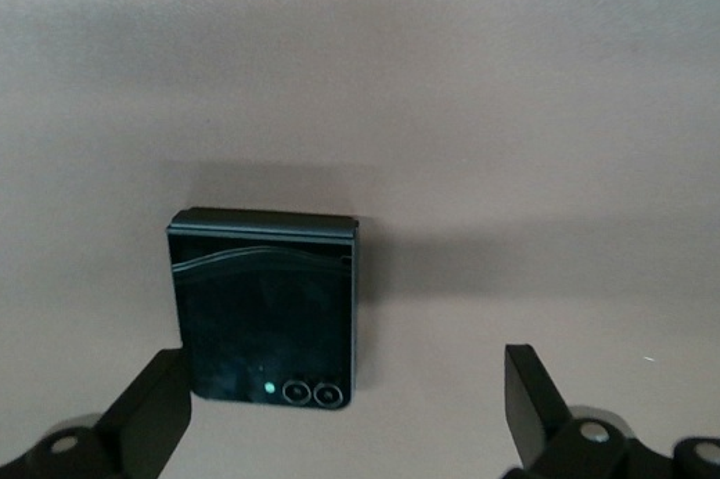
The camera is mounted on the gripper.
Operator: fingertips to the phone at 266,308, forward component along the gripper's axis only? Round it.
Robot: The phone at 266,308 is 4 cm ahead.
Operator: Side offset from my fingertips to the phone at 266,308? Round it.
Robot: 3 cm left.
